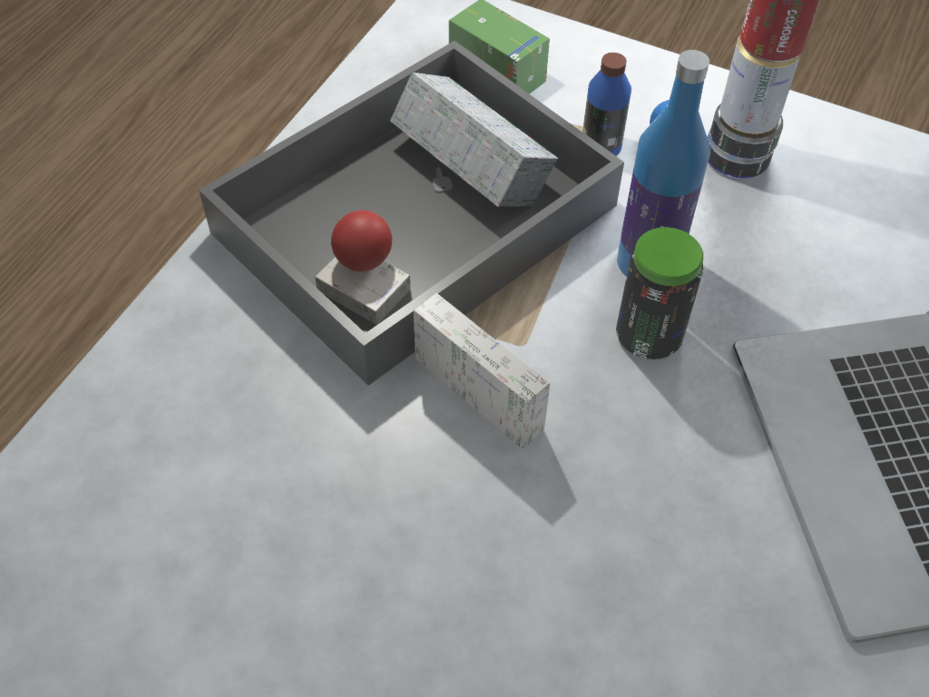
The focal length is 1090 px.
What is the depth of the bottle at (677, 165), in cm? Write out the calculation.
Real size ≈ 7.4 cm
Opposite edges: (635, 158), (705, 171)
Size in pixels = sqrt((705 - 635)^2 + (171 - 158)^2) = 71 px
Distance = focal length * real size / size in pixels = 1090 * 7.4 / 71 = 113.6 cm
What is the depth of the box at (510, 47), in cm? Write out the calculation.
Real size ≈ 14.0 cm
Opposite edges: (457, 14), (546, 70)
Size in pixels = sqrt((546 - 457)^2 + (70 - 14)^2) = 105 px
Distance = focal length * real size / size in pixels = 1090 * 14.0 / 105 = 145.3 cm
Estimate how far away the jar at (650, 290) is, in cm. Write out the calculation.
Real size ≈ 7.4 cm
Opposite edges: (625, 283), (693, 303)
Size in pixels = sqrt((693 - 625)^2 + (303 - 283)^2) = 71 px
Distance = focal length * real size / size in pixels = 1090 * 7.4 / 71 = 113.6 cm
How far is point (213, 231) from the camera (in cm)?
131.0
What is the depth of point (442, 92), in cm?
133.3
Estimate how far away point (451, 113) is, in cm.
131.8
